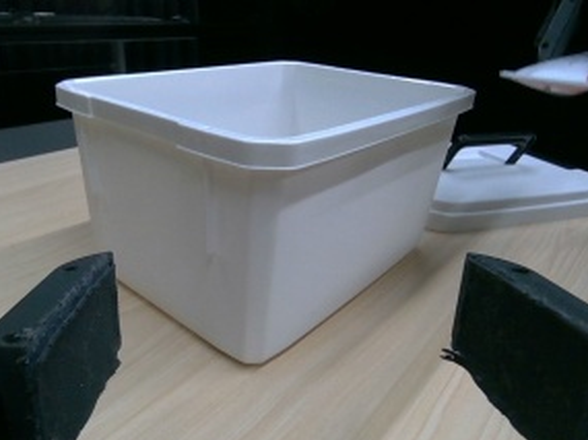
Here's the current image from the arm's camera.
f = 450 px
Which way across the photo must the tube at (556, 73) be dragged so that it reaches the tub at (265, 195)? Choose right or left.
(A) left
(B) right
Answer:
(A)
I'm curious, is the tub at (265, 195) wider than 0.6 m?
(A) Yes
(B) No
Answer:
(B)
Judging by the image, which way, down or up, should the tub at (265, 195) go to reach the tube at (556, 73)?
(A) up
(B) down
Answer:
(A)
